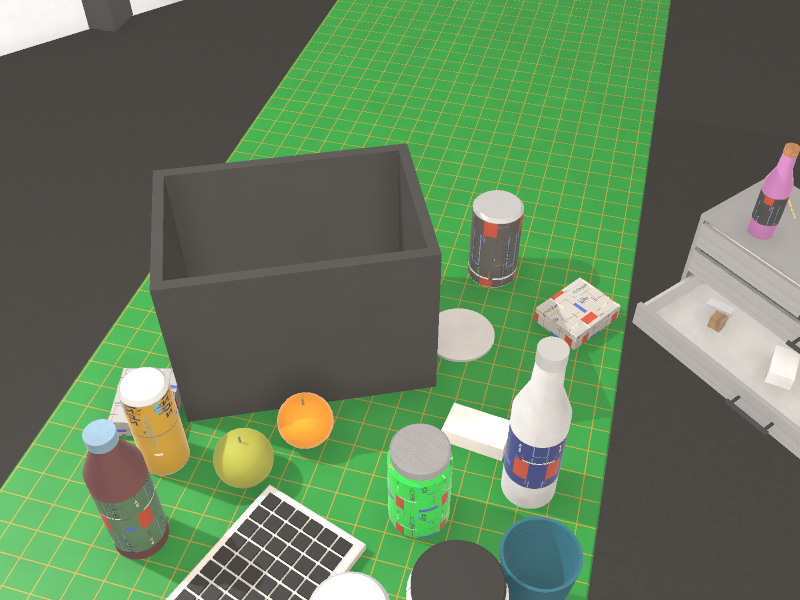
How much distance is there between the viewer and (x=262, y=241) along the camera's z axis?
1.11 meters

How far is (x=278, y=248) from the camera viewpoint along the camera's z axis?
1123mm

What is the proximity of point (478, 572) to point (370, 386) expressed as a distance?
347 millimetres

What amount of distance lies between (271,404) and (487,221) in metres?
0.35

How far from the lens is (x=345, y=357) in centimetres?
100.9

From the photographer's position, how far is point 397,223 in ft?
3.70

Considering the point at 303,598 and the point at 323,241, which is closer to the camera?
the point at 303,598

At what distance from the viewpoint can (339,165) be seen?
1048 mm

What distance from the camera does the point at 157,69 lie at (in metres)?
3.25

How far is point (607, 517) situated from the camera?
1.95m

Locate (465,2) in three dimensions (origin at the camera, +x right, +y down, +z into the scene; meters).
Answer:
(0.131, -0.595, 1.760)

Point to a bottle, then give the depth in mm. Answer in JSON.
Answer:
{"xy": [538, 429], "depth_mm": 859}

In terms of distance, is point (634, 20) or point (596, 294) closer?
point (596, 294)

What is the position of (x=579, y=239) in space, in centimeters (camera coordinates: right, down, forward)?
(25.8, -8.7, 126.5)

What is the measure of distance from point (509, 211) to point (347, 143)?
407 millimetres

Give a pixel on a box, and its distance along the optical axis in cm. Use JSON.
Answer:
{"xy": [477, 431], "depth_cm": 100.2}

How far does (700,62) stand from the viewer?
3.28m

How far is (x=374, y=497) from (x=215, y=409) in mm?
218

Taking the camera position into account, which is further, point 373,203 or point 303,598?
point 373,203
